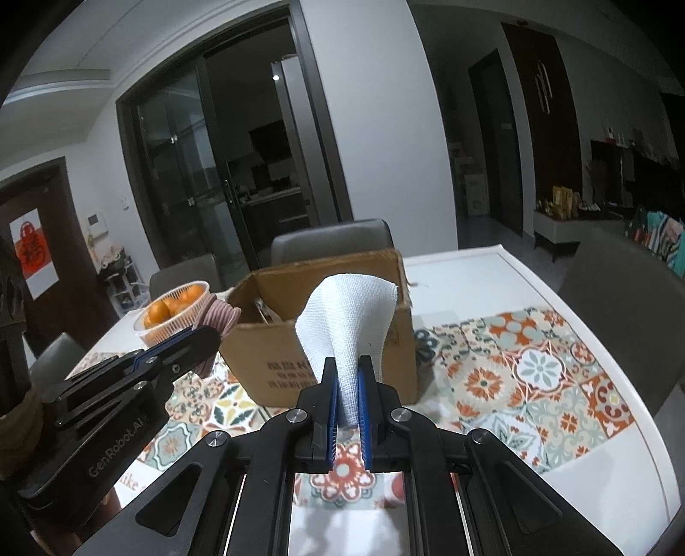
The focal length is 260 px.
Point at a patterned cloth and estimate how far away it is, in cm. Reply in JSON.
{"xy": [517, 375], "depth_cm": 28.7}
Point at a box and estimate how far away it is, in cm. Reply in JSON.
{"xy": [265, 356], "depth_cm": 27.8}
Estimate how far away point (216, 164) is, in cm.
138.5
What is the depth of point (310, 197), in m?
1.62
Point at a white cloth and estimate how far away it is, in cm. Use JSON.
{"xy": [343, 323], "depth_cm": 12.0}
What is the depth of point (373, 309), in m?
0.13
